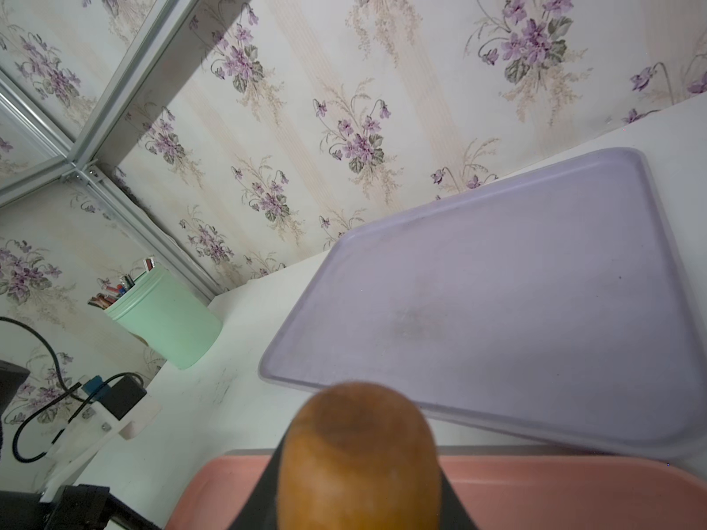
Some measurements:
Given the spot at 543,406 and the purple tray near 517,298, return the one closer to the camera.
the spot at 543,406

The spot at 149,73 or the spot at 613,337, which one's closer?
the spot at 613,337

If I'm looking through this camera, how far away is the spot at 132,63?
roughly 42.8 centimetres

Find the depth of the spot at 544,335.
roughly 20.9 centimetres

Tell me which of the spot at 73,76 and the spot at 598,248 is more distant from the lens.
the spot at 73,76

